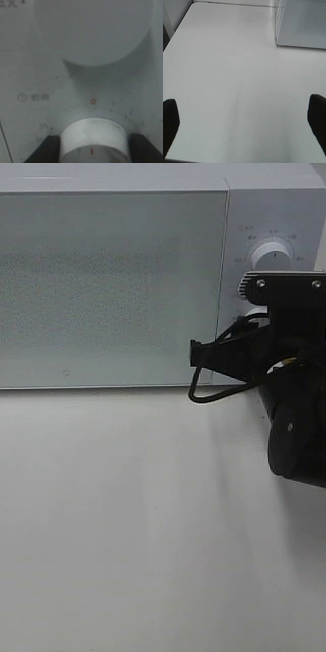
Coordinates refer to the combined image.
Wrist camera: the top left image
How much space is there between your fingertips and the timer knob seen at column 93, row 158? A rough figure will do.
14 millimeters
